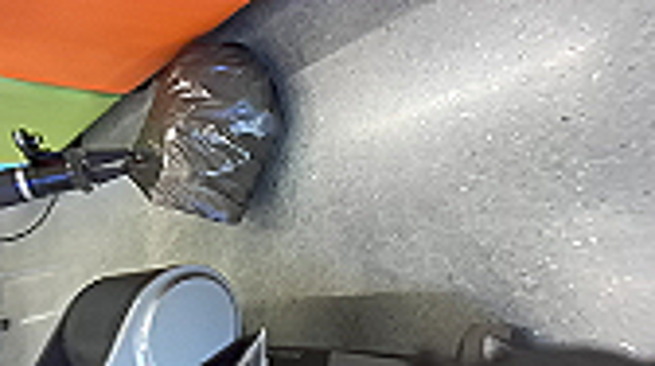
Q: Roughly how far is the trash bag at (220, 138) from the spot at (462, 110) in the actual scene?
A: I get 38.6 centimetres.
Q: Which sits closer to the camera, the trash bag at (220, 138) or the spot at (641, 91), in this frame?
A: Pretty sure it's the spot at (641, 91).
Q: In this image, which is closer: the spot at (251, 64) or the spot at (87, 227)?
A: The spot at (251, 64) is nearer.
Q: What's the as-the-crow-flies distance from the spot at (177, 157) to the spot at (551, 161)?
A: 55.1 centimetres
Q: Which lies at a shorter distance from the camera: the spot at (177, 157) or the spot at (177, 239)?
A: the spot at (177, 157)
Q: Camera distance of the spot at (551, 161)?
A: Its depth is about 44.4 centimetres.
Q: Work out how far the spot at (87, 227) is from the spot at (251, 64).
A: approx 102.4 centimetres
